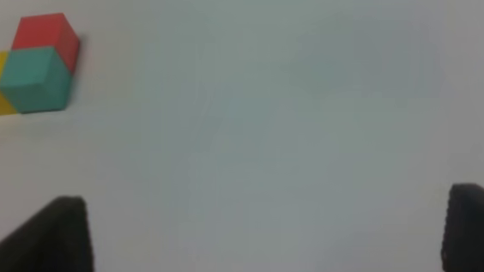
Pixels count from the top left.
<question>Compute the lateral displacement of the small teal-green cube at pixel [35, 77] from the center of the fingertips. Answer in centimeters.</question>
<answer>left: 17.3</answer>
<question>I need to center on the red cube at pixel [49, 30]. Shift left or right?</question>
<answer>left</answer>
<question>Tool tip moves 48cm along its heading. Still short of the red cube at pixel [49, 30] afterwards? (Y/N)</question>
<answer>N.</answer>
<question>Give the along-axis distance from the fingertip plane to the small teal-green cube at pixel [35, 77]. Answer in centimeters. Just the number.</question>
<answer>30.2</answer>
